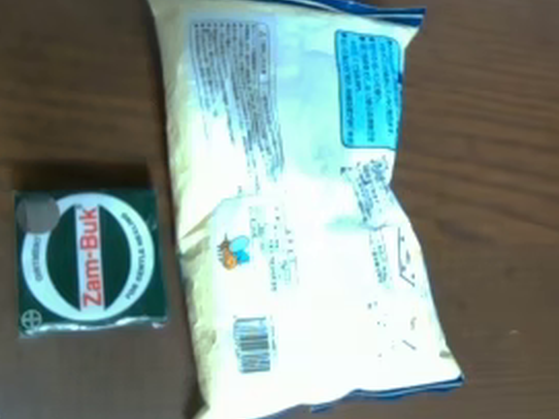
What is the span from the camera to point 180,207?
320 mm

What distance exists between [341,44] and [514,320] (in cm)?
19.6

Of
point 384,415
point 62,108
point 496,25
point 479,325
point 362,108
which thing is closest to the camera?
point 362,108

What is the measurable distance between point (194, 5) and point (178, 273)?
0.128 metres

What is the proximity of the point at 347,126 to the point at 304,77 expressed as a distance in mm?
29

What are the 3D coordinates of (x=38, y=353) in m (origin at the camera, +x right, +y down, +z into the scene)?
(-0.109, 0.065, 0.310)

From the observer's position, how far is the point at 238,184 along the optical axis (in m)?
0.305

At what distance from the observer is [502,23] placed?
1.359ft

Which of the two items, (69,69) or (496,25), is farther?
(496,25)

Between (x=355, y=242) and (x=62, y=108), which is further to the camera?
(x=62, y=108)

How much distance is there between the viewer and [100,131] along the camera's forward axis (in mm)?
333

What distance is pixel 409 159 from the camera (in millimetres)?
380

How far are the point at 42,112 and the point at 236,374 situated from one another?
0.507 ft

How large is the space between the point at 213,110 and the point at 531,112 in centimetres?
21.8

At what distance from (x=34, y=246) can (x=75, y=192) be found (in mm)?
29

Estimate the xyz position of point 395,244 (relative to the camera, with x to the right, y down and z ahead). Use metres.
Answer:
(0.053, 0.016, 0.303)

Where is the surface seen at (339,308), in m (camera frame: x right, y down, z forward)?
(0.027, 0.044, 0.302)

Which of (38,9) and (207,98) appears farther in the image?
(38,9)

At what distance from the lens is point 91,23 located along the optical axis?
0.339 metres

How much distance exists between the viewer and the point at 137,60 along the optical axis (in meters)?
0.343

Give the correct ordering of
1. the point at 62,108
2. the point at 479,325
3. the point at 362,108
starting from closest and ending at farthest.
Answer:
the point at 362,108 → the point at 62,108 → the point at 479,325

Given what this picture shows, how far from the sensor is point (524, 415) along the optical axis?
1.240 feet

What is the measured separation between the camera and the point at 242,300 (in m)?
0.308
